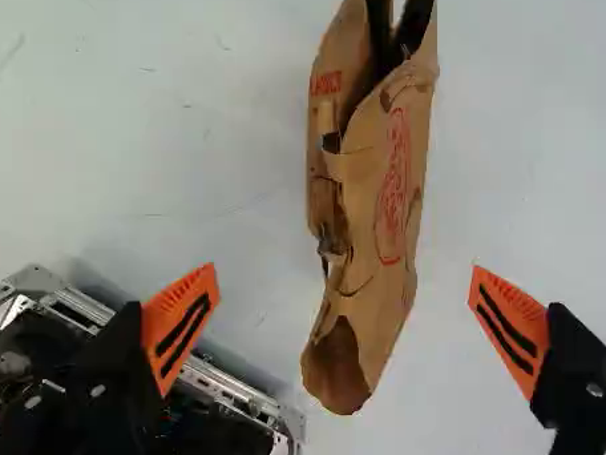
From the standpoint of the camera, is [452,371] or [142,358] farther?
[452,371]

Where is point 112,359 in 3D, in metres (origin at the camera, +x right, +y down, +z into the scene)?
(-0.067, 0.046, 0.125)

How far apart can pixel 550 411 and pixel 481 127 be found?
50.3 centimetres

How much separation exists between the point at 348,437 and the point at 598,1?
972 mm

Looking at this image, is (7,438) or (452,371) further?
(452,371)

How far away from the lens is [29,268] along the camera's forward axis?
55.6cm

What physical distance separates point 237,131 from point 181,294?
0.416 m

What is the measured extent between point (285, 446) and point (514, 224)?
665 mm

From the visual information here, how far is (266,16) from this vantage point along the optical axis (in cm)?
46.0

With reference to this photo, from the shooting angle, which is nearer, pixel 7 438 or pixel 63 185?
pixel 7 438

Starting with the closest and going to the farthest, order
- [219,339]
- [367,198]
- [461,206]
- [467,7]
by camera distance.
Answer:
1. [367,198]
2. [467,7]
3. [461,206]
4. [219,339]

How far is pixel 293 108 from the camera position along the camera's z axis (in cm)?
50.5

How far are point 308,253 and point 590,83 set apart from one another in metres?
0.566

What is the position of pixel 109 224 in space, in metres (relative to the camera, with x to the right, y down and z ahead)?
(-0.330, -0.008, 0.594)

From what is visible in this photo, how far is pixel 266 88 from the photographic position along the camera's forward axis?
1.632ft

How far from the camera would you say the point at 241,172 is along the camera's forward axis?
548 mm

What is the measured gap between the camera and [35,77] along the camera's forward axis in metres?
0.512

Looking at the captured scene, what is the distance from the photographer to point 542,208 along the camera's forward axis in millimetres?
540

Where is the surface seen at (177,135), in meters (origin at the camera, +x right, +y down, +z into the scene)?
(-0.200, -0.150, 0.532)

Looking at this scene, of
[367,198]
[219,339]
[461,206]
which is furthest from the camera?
[219,339]

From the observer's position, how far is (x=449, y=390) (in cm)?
70.2

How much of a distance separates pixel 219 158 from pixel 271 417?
0.485m

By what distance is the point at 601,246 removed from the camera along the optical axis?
22.09 inches
